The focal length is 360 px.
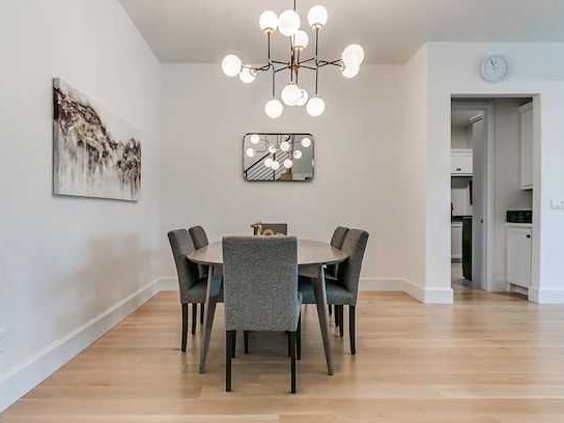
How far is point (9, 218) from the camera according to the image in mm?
1815

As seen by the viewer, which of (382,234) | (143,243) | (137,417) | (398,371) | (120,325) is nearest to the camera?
(137,417)

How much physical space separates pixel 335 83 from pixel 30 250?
383 centimetres

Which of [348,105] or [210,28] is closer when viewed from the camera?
[210,28]

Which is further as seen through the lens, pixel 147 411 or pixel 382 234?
pixel 382 234

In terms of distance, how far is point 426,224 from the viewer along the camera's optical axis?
4019 mm

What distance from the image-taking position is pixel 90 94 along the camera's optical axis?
2715mm

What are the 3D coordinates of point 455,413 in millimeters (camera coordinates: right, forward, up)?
(855, 1785, -994)

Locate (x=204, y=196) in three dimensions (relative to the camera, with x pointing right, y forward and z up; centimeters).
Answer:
(-99, 459, 19)

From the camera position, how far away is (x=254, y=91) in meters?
4.59

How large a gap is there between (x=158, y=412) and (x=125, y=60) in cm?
307

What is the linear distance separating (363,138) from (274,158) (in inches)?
46.1

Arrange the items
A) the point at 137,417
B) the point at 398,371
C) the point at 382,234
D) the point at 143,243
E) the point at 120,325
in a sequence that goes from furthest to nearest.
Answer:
the point at 382,234 → the point at 143,243 → the point at 120,325 → the point at 398,371 → the point at 137,417

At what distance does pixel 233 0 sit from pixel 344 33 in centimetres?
124

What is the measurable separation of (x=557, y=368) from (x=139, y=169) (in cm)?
382

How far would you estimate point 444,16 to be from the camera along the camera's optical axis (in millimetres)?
3477

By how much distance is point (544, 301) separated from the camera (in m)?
3.99

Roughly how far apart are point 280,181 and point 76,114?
8.46 ft

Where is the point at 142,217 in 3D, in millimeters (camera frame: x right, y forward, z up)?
(-1526, 3929, -63)

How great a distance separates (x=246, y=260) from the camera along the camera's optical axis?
75.8 inches

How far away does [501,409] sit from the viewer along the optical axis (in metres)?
1.83

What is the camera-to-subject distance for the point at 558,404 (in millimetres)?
1877

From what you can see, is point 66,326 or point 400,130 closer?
point 66,326
